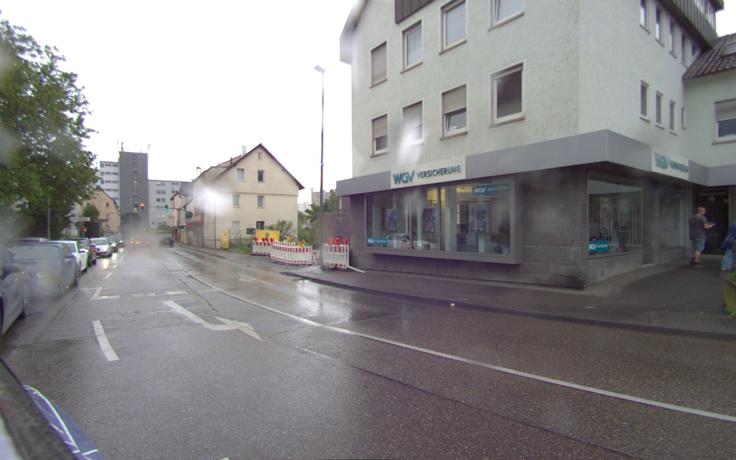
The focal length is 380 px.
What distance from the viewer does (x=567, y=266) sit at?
9.42 metres

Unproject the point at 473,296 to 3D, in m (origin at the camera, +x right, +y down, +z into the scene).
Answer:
(2.73, 1.60, 9.38)

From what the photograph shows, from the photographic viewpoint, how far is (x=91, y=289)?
1172 cm

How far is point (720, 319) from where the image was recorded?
6.52m

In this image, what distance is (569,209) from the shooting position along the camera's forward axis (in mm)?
9375

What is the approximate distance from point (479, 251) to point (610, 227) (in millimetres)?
5168

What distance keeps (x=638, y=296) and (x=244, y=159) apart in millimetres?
40790

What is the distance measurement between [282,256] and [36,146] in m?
16.7

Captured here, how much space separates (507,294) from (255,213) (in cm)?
3711

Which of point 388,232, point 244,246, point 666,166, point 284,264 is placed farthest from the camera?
point 244,246

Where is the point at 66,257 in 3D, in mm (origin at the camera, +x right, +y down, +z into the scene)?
(-8437, 801, 10909)

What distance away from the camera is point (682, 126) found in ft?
46.9

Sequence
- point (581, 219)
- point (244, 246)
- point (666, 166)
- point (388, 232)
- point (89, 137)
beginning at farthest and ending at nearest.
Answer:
point (244, 246) → point (89, 137) → point (388, 232) → point (666, 166) → point (581, 219)

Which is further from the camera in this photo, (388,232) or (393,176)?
(388,232)

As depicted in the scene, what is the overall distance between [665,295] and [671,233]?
889 centimetres

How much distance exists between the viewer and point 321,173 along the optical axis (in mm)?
19946

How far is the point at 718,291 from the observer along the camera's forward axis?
26.9 feet

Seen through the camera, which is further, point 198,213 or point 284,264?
point 198,213

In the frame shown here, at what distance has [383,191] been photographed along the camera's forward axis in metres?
14.5

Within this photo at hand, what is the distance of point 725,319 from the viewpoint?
255 inches

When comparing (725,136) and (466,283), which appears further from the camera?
(725,136)

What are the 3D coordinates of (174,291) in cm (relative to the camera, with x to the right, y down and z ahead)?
(-558, 180, 1134)

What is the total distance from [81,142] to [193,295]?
79.4 ft
